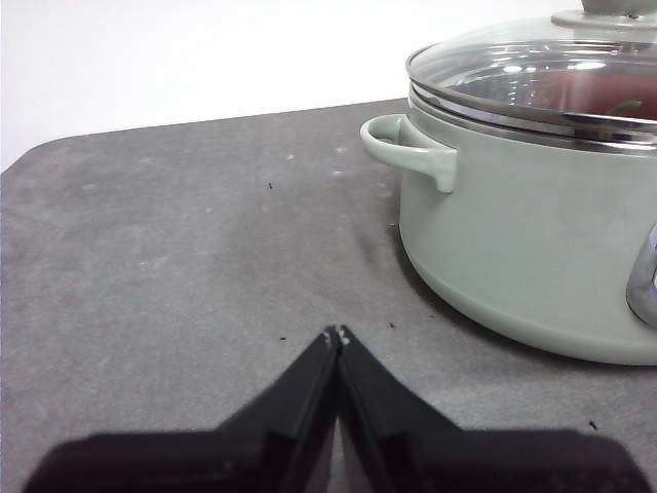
**Quick one: depth of the spot at (52,247) (millimetres)? No need to be exact.**
432

**Next: the spot at (417,185) or the spot at (544,415), which is closer to the camera?**
spot at (544,415)

**What's the straight distance from the spot at (544,280) over to the spot at (417,185) (millimetres)? No need to be exact.**
92

**Compare the spot at (544,280) with the spot at (380,240): which one is closer to the camera?**
spot at (544,280)

**is the spot at (618,138) closer than 400mm to the camera
True or false?**
True.

**Judging from the image, how far is the spot at (52,247) from the spot at (544,415) (millimetres)? No need to be exact.**
424

**i need the depth for the spot at (437,413)
Report lengths in millimetres. No need to be exact.**
86

**Distance between the spot at (618,138) and the spot at (437,413) please
Report lengths in millimetres. No need to be exact.**
163

